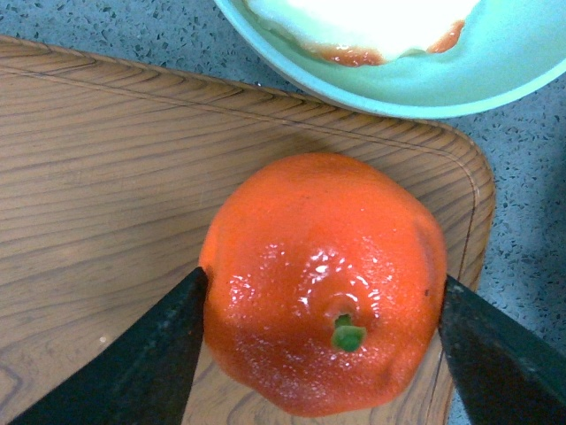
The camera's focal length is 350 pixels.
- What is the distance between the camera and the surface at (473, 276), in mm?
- 143 mm
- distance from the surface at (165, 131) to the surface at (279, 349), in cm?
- 9.0 cm
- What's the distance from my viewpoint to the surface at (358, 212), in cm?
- 8.3 cm
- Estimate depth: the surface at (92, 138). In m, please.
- 0.129 m
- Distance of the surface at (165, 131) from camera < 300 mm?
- yes
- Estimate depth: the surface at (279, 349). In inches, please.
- 3.3 in
